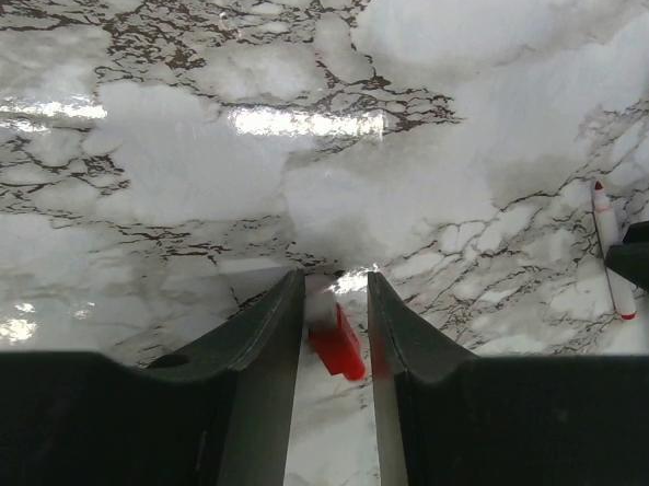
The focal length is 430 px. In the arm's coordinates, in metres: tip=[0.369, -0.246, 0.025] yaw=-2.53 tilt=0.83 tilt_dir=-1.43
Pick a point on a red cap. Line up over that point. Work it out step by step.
Red cap: pixel (336, 344)
Where the gripper would land: (324, 276)
Gap right in the picture ≈ 0.001 m
Gap up in the picture ≈ -0.024 m
Picture right, in the arm's axes = (cos(yaw), sin(yaw)) = (cos(-2.53), sin(-2.53)) = (-0.819, -0.574)
Picture up, in the arm's axes = (-sin(yaw), cos(yaw)) = (0.574, -0.819)
Move = gap right · picture right + gap up · picture up = 0.001 · (-0.819, -0.574) + (-0.024) · (0.574, -0.819) = (-0.015, 0.019) m
New position = tip + move = (0.369, -0.246) + (-0.015, 0.019) = (0.354, -0.227) m
Distance to move = √((-0.015)² + 0.019²) = 0.024 m
Lined up already (within 0.02 m)? 0.024 ≥ 0.02, so no
